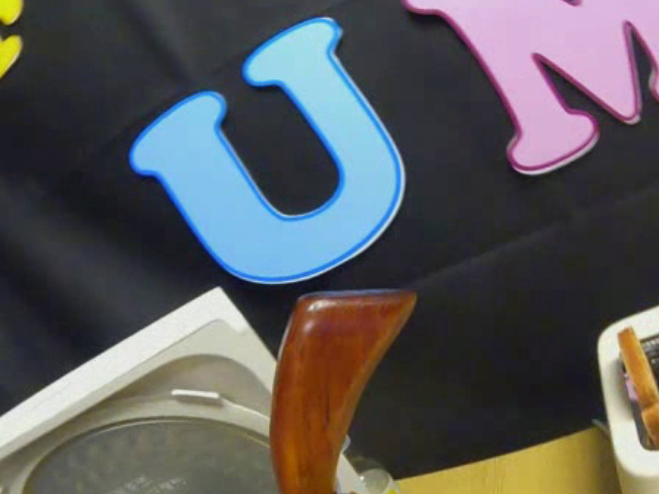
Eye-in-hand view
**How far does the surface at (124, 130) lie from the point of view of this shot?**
61.8 centimetres

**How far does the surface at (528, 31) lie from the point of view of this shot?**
45.6 centimetres

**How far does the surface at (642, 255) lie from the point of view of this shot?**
48.7 centimetres

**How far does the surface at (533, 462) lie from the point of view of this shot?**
47.5 centimetres

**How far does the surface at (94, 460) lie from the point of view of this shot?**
19.9 centimetres

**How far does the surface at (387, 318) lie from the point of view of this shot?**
10.6 centimetres

